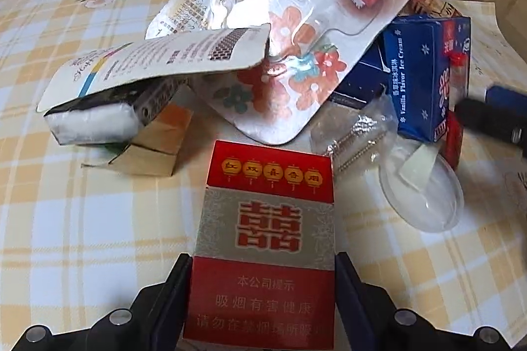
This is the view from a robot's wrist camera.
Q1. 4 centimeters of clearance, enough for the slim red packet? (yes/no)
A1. no

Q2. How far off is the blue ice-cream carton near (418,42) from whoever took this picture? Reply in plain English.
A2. I'd estimate 15.0 centimeters.

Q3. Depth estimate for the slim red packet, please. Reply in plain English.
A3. Roughly 10.5 centimeters.

